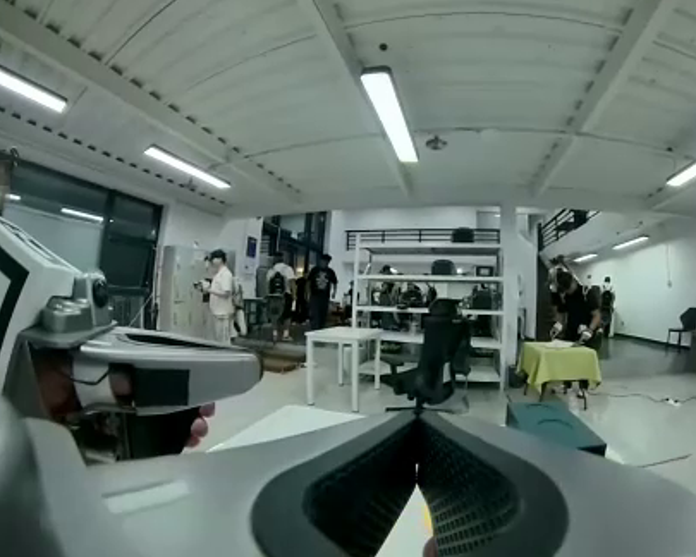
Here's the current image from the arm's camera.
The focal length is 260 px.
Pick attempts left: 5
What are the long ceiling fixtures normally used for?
They are used to light the room.

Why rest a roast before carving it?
Resting lets the juices settle, so less is lost when the meat is cut.

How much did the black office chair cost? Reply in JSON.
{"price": null, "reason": "The photo can't show what the chair cost."}

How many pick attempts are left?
There are 5 pick attempts left.

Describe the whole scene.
This is a wide view of a large indoor workspace with a white ceiling, long lights and a pale floor. A black office chair stands in front of white shelving, with a white table to its left and a table under a yellow-green cloth to its right. Several people are standing in the background, and grey gripper parts fill the foreground.

Of point 559,353 and the teal container at pixel 554,427, which lies nearer to the camera?
the teal container at pixel 554,427

Give me the direct distance from point 554,160 to point 585,148. Roughly is fine.
0.4 meters

How far is point 492,299 away from the teal container at pixel 554,427? Roughly is fine.
2.9 meters

